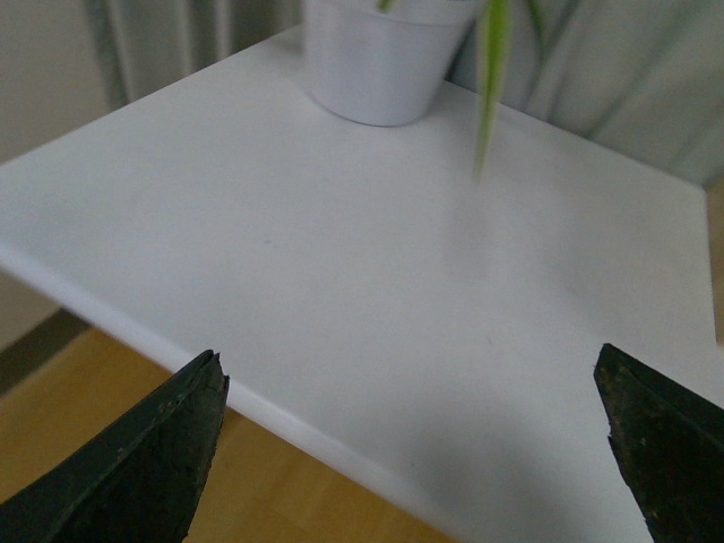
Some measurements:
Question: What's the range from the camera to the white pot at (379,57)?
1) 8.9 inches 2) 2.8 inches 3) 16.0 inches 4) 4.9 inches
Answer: 3

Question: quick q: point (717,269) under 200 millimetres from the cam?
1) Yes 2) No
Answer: 2

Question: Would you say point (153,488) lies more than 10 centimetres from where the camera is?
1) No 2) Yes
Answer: 1

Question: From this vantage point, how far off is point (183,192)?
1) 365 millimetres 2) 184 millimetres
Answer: 1

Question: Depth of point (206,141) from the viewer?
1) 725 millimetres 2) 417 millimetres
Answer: 2

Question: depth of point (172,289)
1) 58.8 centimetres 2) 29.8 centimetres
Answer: 2

